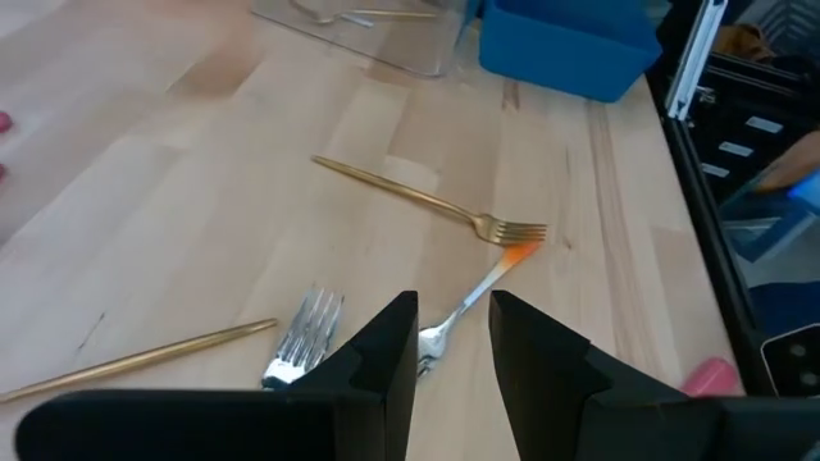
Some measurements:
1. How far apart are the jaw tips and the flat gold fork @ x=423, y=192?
21.8 cm.
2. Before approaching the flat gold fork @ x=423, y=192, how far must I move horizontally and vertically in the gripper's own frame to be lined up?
Left: 0.3 cm; down: 2.4 cm.
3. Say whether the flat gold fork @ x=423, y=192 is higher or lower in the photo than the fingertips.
Higher.
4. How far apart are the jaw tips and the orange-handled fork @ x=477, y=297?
16.9 cm.
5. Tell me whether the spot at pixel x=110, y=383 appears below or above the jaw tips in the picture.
Below.
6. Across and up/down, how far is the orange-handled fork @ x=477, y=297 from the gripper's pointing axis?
Right: 3.1 cm; down: 7.7 cm.
